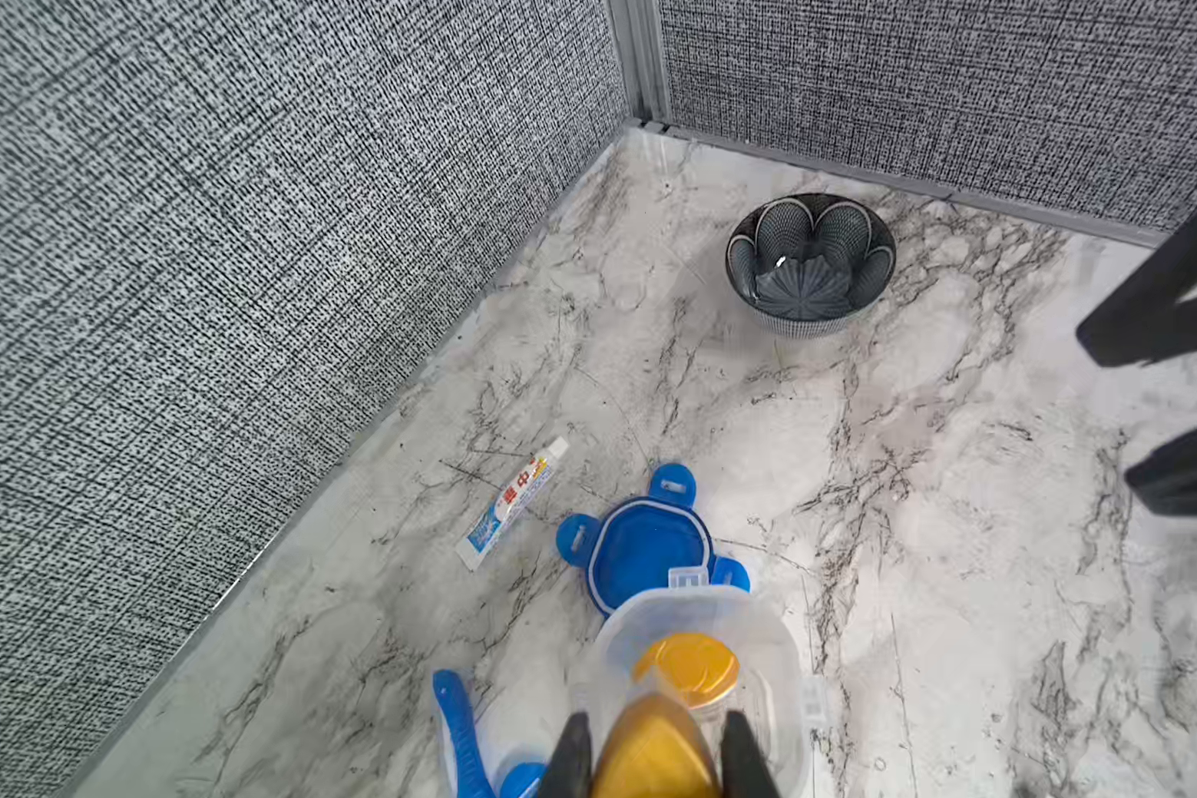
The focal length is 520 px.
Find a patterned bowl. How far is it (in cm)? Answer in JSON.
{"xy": [812, 250], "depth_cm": 39.7}
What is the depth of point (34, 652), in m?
0.328
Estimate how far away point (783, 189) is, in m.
0.463
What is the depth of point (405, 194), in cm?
42.1
